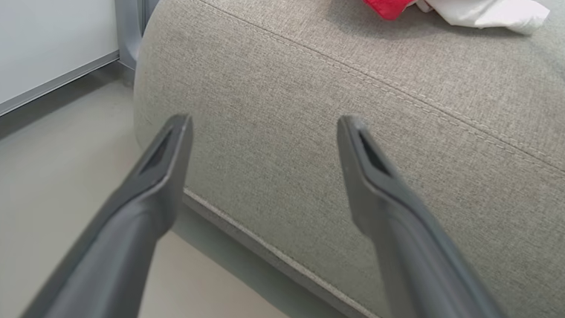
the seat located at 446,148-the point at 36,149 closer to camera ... the seat located at 446,148
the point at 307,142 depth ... 29.6 centimetres
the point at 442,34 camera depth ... 29.6 centimetres
